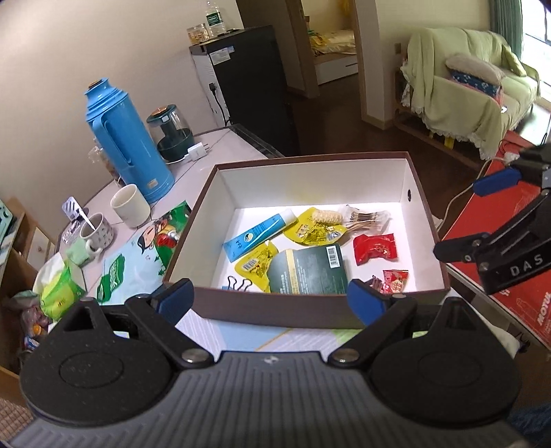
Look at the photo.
what depth is the brown box located at (x=310, y=160) at
16.4 inches

what depth is the blue thermos located at (x=124, y=137) at
20.2 inches

what depth is point (x=376, y=220) at
15.8 inches

